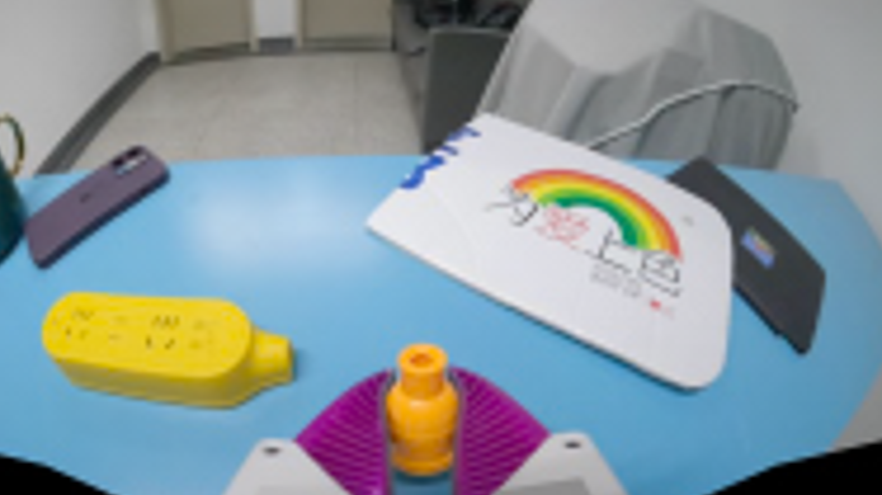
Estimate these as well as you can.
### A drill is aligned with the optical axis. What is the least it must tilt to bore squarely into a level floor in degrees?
Roughly 46 degrees

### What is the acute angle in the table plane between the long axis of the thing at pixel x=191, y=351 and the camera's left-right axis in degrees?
Roughly 10 degrees

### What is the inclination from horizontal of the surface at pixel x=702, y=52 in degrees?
Roughly 64 degrees

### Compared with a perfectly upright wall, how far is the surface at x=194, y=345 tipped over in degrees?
Roughly 89 degrees

